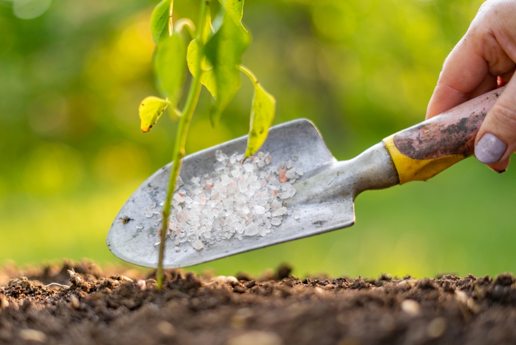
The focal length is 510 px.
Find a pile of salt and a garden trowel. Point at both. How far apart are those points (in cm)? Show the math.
Pile of salt: at (232, 200), depth ≈ 31.6 cm
Garden trowel: at (311, 187), depth ≈ 32.0 cm
Gap in the image plane ≈ 5.0 cm
Depth gap = 32.0 - 31.6 = 0.4 cm
Total distance = sqrt(gap in the image plane^2 + depth gap^2) = sqrt(5.0^2 + 0.4^2) = 5.0 cm
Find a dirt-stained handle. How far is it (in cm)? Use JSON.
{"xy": [439, 140], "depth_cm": 29.6}
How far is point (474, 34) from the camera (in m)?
0.322
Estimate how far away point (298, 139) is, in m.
0.356
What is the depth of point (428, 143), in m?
0.297
